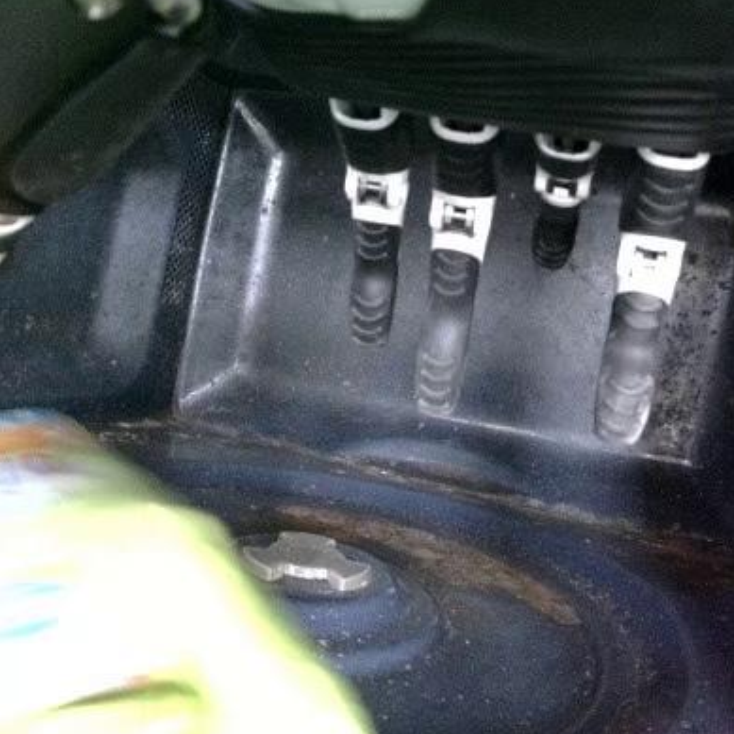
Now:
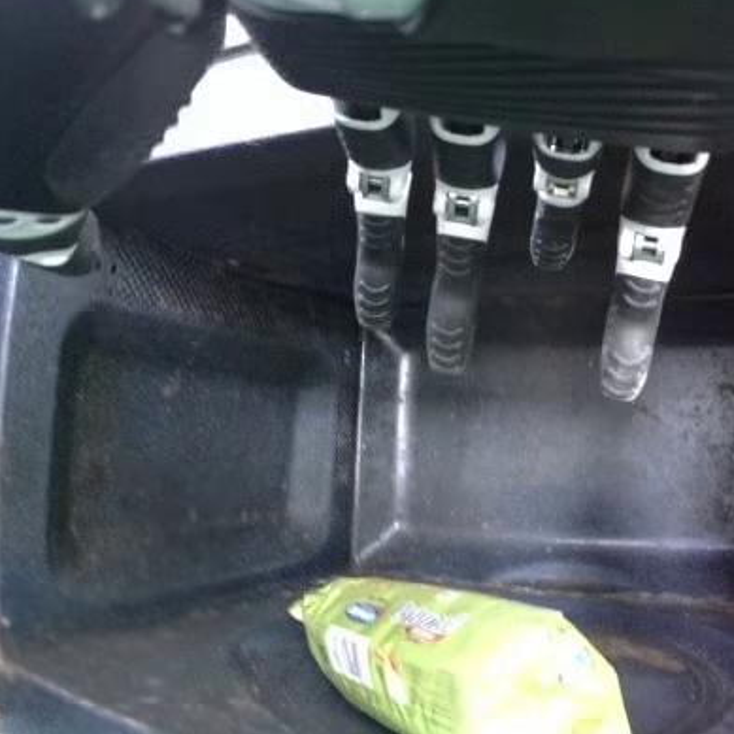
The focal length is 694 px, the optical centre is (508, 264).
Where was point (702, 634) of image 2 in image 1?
[608, 574]
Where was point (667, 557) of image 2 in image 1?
[569, 458]
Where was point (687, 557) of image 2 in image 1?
[596, 462]
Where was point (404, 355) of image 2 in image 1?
[278, 154]
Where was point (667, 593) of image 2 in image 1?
[563, 504]
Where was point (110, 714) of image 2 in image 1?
out of view
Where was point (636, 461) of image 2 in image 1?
[549, 328]
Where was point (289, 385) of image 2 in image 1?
[115, 160]
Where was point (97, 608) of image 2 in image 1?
out of view
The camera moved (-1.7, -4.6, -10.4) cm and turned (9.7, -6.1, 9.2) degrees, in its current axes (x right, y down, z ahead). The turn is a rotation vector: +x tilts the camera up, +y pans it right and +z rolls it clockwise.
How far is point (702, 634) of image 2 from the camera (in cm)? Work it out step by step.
Match in image 1: (608, 574)
Lens distortion: too large to triangulate
Estimated depth ≈ 32.0 cm
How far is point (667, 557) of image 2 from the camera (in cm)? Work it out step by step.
Match in image 1: (569, 458)
Lens distortion: too large to triangulate
Estimated depth ≈ 42.2 cm
